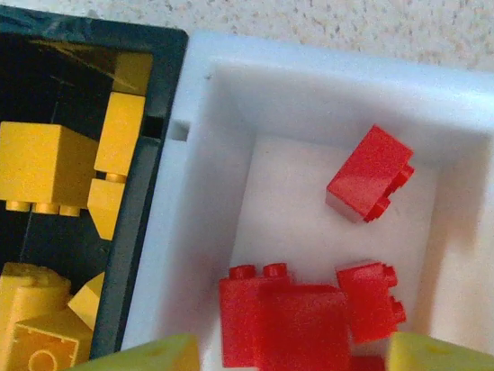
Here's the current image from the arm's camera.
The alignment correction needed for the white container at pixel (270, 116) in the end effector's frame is 1.0 centimeters to the left and 4.4 centimeters up.
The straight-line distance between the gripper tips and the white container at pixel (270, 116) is 10.3 centimeters.
